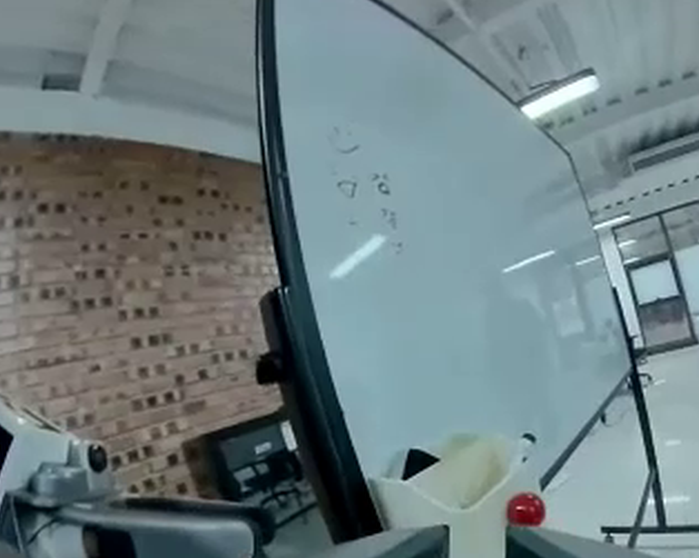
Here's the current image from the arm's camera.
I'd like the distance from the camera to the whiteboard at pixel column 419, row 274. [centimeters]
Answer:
about 37.5 centimeters
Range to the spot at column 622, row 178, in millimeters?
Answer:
about 2759 millimeters
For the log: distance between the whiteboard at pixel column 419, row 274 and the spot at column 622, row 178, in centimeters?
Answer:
about 372.4 centimeters
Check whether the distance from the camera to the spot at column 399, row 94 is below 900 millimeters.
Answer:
yes
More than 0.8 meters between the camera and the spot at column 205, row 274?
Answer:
yes
